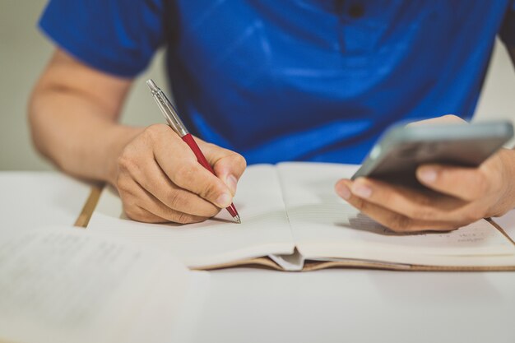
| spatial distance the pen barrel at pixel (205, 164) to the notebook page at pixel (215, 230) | 5.1 cm |
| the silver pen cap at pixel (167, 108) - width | 1.0 cm |
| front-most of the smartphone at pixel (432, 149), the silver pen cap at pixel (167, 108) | the smartphone |
